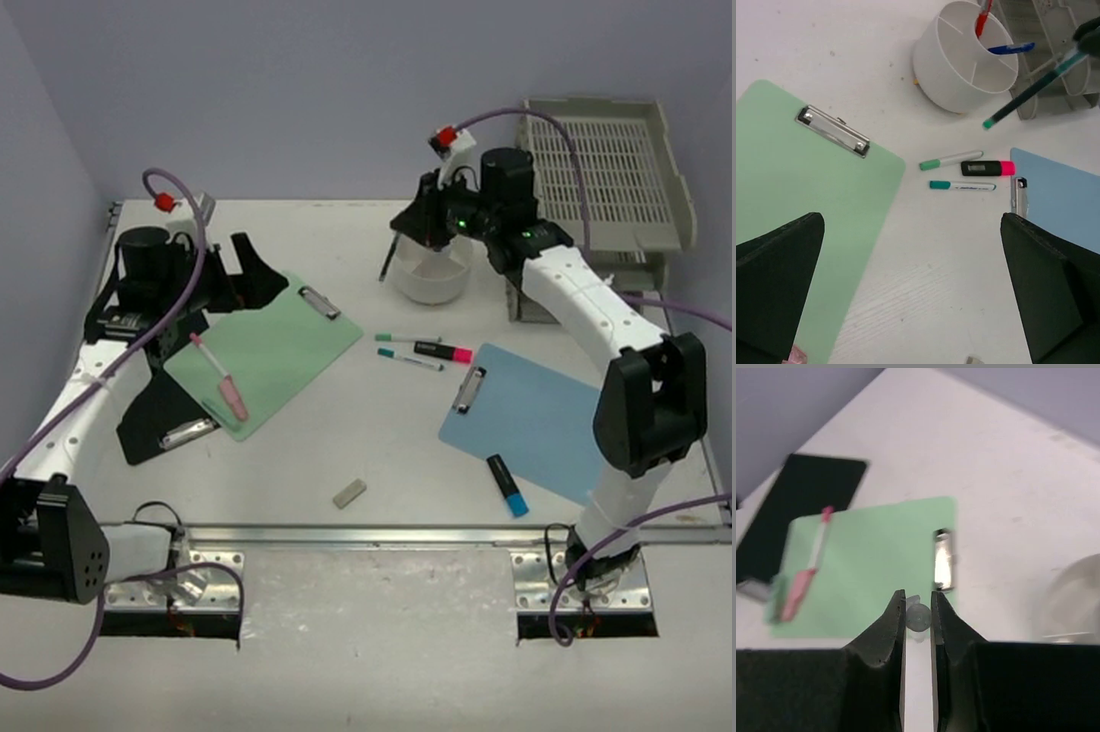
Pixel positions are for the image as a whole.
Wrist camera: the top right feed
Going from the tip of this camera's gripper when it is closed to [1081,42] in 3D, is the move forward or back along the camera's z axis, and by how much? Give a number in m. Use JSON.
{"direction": "forward", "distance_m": 0.081}

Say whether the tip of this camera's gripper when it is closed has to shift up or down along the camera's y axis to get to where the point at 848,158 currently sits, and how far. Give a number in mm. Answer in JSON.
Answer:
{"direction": "up", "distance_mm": 49}

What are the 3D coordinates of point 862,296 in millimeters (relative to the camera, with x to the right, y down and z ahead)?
(-67, 139, 360)

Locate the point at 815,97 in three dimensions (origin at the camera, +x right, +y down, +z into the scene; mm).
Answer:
(-134, -110, 391)

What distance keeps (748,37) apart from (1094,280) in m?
0.441

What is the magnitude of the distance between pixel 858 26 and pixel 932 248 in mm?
347

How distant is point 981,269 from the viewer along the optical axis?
450mm

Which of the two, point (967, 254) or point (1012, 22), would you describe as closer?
point (967, 254)

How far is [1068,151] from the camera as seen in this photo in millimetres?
624

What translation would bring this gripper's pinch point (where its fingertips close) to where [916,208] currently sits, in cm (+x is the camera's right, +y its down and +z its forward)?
(0.1, 1.9, 27.3)

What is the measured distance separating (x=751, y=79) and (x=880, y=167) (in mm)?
189

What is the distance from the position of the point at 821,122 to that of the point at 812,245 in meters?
0.279

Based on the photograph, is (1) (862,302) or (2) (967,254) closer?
(1) (862,302)

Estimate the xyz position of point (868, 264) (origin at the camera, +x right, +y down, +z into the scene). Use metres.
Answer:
(-0.062, 0.104, 0.372)

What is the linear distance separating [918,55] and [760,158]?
0.846 feet

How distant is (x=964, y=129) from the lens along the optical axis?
1.635 feet

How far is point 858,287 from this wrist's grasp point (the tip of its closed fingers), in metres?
0.248

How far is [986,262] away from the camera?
45.7 cm

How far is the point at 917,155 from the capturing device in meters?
0.444

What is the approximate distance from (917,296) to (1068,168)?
422 millimetres

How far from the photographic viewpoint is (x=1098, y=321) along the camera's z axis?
6.7cm

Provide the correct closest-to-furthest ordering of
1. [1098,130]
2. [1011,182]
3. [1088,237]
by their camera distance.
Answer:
[1011,182], [1088,237], [1098,130]

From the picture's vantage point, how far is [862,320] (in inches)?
13.91

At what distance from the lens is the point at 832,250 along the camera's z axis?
1.169 ft

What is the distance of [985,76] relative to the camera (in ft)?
1.455

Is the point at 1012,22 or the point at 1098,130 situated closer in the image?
the point at 1012,22

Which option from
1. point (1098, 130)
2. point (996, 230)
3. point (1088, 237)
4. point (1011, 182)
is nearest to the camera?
point (996, 230)
